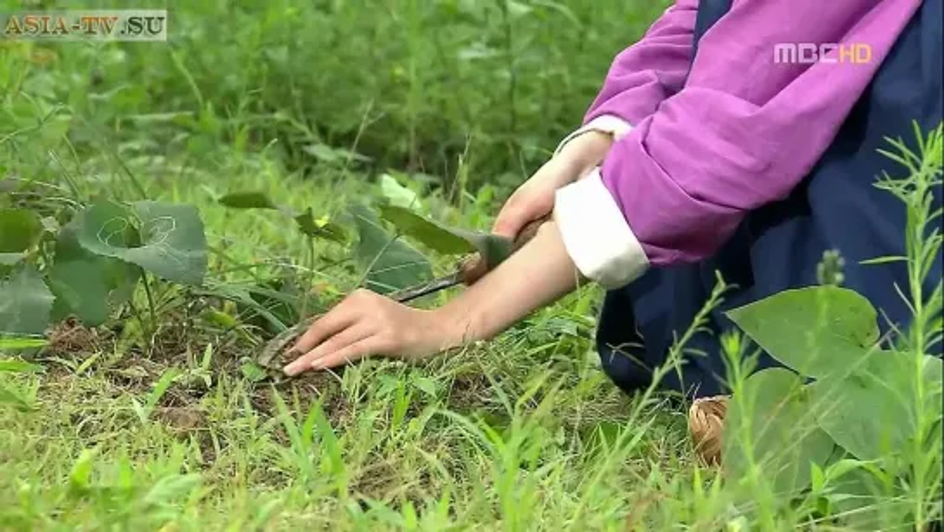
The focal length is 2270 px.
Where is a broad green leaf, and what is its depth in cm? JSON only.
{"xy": [811, 328], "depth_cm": 200.4}
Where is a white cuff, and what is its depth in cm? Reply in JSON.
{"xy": [598, 233], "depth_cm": 217.8}
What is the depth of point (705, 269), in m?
2.317
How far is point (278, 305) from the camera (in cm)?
245.8
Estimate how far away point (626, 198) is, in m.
2.163
